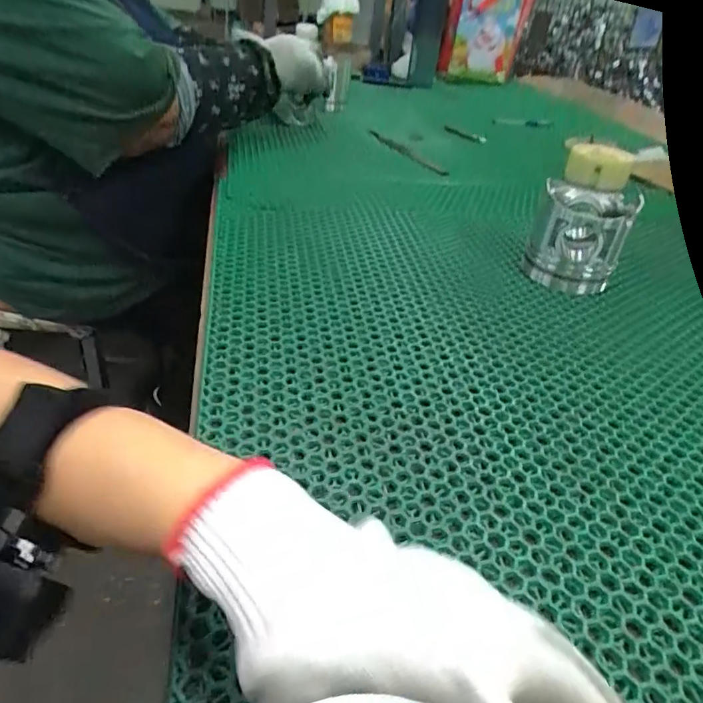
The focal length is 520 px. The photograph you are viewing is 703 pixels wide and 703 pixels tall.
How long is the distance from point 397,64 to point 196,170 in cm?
109.3

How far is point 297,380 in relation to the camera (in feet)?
1.259

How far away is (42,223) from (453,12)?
3.965 ft

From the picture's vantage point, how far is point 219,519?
0.635 feet

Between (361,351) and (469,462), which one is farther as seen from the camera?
(361,351)

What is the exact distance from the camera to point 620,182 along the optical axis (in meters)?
0.798

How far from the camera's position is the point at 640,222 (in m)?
0.774

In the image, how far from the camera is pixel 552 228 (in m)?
0.513

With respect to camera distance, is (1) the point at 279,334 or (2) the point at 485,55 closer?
(1) the point at 279,334

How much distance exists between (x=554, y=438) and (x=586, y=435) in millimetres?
24

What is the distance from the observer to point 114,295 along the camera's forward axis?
34.60 inches

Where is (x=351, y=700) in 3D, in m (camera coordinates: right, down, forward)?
(0.000, 0.102, 0.150)

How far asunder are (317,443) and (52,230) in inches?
25.88

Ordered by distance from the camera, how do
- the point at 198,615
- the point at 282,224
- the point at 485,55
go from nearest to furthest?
the point at 198,615, the point at 282,224, the point at 485,55

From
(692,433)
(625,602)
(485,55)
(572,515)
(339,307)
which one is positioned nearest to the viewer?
(625,602)

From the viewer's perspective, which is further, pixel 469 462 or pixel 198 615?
pixel 469 462

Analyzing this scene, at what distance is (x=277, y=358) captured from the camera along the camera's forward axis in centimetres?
40.2

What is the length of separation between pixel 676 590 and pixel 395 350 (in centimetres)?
23.8

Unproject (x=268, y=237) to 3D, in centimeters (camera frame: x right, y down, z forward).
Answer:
(-9.1, -12.5, 56.7)

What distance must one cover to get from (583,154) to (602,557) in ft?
2.363

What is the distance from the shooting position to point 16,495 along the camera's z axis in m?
0.205

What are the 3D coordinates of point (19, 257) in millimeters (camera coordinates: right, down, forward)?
(-527, -149, 819)

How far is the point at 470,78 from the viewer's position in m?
1.542
